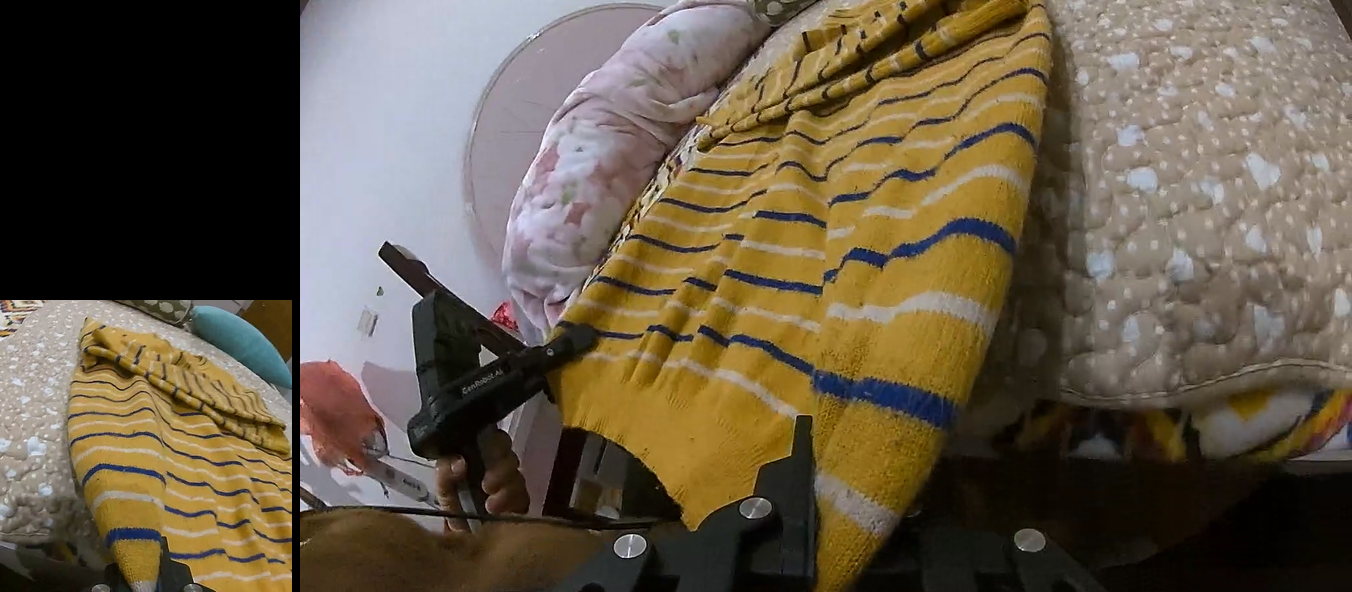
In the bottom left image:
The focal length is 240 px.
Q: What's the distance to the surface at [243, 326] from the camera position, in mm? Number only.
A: 678
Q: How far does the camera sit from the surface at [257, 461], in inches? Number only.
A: 12.6
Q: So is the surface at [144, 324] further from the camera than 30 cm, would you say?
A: yes
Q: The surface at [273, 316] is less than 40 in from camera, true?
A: no
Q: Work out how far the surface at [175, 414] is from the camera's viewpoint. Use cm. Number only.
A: 30.4
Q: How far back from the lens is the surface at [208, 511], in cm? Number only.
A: 19.5
